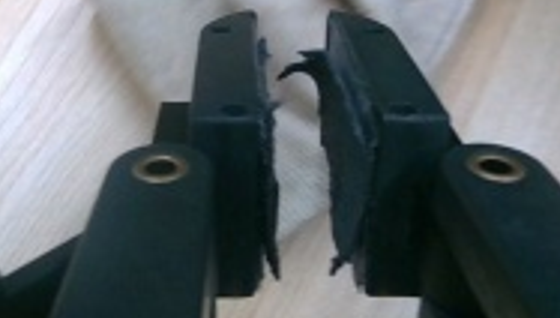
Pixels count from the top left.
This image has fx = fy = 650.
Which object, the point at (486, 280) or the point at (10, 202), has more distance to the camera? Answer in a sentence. I'd go with the point at (10, 202).
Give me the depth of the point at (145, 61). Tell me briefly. Looks like 161 millimeters.
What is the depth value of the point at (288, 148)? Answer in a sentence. That's 144 millimeters.
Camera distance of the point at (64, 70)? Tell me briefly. Around 171 millimeters.
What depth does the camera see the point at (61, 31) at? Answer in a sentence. The point at (61, 31) sits about 175 millimeters away.
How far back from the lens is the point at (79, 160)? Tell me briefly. Estimated at 163 millimeters.
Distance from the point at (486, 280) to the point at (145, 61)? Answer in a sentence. It's about 117 millimeters.
